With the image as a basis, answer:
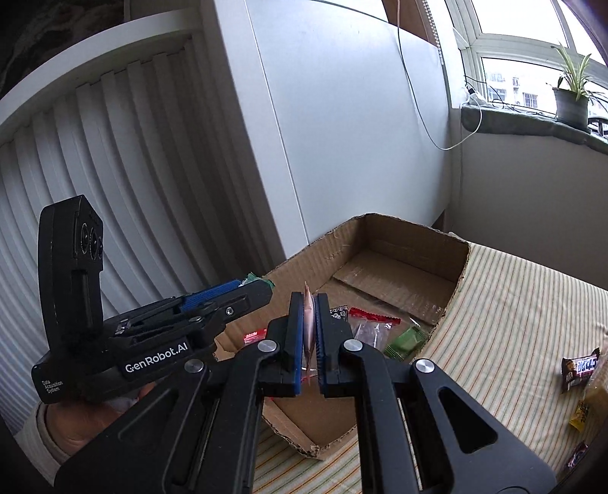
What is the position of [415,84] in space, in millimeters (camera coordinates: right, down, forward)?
(232, -328, 372)

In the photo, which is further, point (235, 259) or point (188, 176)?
point (235, 259)

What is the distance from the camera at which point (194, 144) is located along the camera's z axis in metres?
0.279

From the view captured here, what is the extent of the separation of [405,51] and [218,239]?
0.509 metres

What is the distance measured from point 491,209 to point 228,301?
2.540ft

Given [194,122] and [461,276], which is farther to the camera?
[194,122]

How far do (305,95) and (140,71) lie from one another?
0.230m

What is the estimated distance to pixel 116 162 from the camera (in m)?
0.219

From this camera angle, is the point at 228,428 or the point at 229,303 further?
the point at 229,303

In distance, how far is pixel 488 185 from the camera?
1.766 feet

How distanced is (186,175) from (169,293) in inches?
7.23

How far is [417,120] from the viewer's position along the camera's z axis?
0.405m

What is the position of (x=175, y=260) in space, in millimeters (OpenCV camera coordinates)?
(-194, 30, 312)

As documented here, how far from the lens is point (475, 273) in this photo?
0.813ft

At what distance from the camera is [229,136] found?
0.730 ft

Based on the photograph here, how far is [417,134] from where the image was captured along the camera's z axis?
0.416 metres

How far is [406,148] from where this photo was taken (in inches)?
15.66

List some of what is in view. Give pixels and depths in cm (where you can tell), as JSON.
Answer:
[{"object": "white ribbed wall", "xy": [95, 160]}, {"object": "striped cloth", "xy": [523, 323]}, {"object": "thin pink packet", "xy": [309, 319]}, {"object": "green packet", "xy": [407, 342], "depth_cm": 20.0}]
